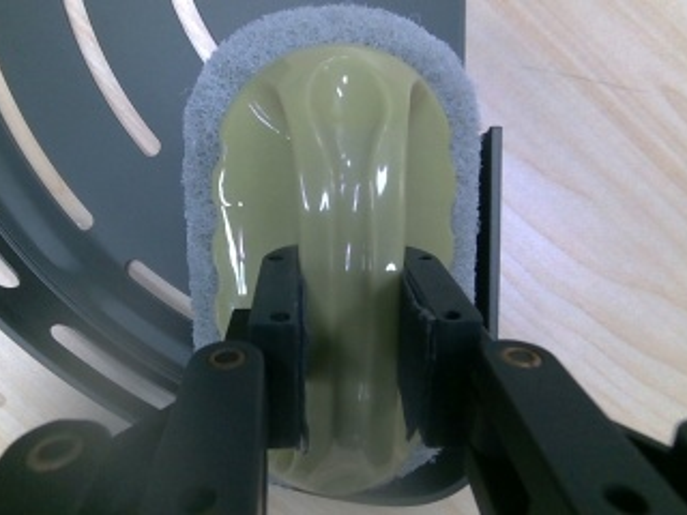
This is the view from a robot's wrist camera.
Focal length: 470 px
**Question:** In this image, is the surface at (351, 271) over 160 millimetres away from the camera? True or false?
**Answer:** False

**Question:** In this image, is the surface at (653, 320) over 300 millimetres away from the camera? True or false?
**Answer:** False

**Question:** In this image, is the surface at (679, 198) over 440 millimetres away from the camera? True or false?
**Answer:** False

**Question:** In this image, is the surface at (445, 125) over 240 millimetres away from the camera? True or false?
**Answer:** False

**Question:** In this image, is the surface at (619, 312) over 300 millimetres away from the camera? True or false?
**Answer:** False

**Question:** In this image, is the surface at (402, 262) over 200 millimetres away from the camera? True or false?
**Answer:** False

